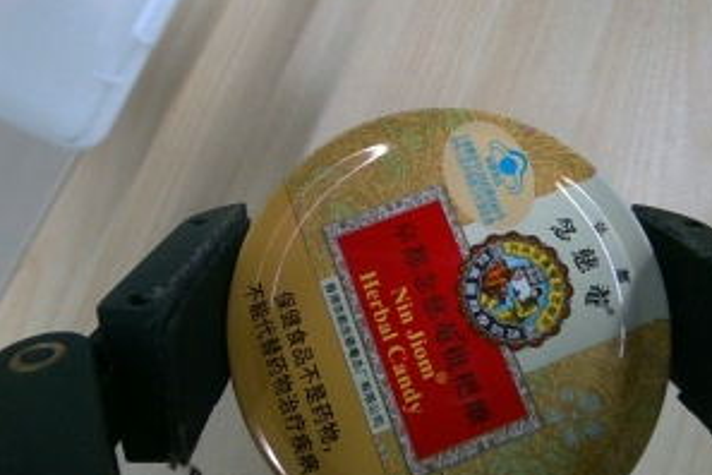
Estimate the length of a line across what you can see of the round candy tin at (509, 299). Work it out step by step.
Physical size: about 6.4 cm
Edges: (230, 303), (664, 298)
Size in pixels = sqrt((664 - 230)^2 + (303 - 298)^2) = 434 px
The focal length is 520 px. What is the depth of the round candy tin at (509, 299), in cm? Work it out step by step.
Distance from the camera = focal length * physical size / size in pixels = 520 * 6.4 / 434 = 7.7 cm
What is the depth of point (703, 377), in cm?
7.6
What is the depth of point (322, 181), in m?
0.078
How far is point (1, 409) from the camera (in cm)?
5.4
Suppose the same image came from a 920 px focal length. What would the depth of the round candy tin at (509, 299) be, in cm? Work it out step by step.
Distance from the camera = focal length * physical size / size in pixels = 920 * 6.4 / 434 = 13.6 cm
